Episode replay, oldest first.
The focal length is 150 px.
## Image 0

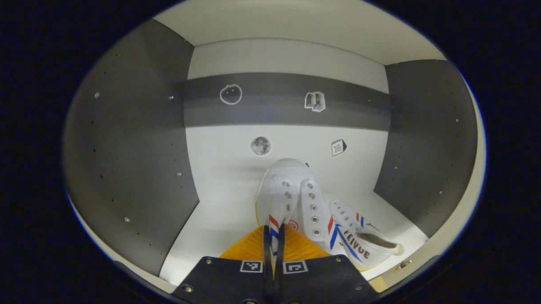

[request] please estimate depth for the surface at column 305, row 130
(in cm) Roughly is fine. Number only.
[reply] 27
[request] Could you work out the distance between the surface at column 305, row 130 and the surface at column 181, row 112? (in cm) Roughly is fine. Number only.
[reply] 25
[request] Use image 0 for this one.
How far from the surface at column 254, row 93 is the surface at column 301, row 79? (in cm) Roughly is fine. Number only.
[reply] 10
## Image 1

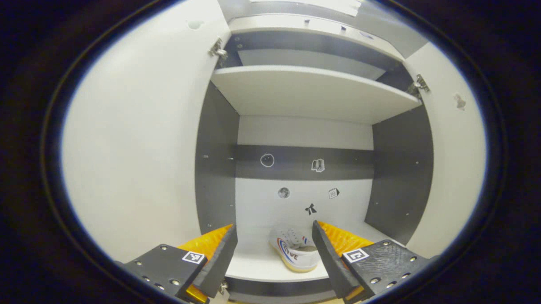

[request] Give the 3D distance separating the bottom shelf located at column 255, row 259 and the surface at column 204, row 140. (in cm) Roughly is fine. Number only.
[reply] 35
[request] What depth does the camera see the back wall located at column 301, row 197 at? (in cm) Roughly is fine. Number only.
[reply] 46
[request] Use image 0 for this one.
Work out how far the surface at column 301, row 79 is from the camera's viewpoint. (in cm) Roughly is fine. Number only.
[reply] 24
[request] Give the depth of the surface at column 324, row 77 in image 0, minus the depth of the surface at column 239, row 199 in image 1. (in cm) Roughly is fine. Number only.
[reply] -23
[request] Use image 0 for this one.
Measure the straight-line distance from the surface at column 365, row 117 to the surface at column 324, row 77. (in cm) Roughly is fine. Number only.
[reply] 14
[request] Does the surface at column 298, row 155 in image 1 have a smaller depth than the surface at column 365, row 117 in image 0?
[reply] no
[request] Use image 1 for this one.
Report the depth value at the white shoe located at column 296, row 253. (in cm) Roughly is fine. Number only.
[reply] 23
